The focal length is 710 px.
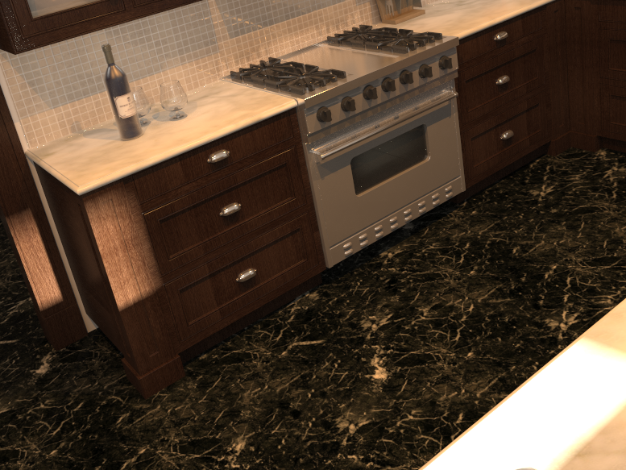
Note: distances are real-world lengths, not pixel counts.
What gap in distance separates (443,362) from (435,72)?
131 centimetres

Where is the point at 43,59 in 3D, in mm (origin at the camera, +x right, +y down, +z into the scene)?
(-1083, -703, 2790)

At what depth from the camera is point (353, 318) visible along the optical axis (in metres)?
3.05

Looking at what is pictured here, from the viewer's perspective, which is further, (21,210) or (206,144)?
(21,210)

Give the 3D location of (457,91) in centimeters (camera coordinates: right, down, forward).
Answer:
(70, -70, 342)

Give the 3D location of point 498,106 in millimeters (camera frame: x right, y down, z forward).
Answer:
(961, -662, 3640)

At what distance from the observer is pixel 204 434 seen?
2.62 m

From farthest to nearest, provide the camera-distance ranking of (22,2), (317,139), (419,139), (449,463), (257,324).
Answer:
(419,139), (257,324), (317,139), (22,2), (449,463)

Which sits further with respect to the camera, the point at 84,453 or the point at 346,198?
the point at 346,198

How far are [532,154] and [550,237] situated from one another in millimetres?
862

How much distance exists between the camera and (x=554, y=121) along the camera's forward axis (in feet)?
13.0

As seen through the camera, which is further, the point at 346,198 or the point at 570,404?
the point at 346,198

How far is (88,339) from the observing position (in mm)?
3255

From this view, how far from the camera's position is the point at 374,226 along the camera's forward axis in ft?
10.9

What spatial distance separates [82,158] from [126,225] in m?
0.33

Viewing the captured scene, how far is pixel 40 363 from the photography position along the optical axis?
3164 millimetres

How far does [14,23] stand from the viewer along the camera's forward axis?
2408 millimetres

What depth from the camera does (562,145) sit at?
4045 millimetres

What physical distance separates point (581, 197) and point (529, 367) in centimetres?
130

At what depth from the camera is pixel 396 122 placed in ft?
10.3

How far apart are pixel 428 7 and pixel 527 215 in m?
1.29

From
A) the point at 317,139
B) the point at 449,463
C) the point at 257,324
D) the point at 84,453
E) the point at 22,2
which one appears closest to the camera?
the point at 449,463

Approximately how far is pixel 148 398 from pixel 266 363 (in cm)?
47
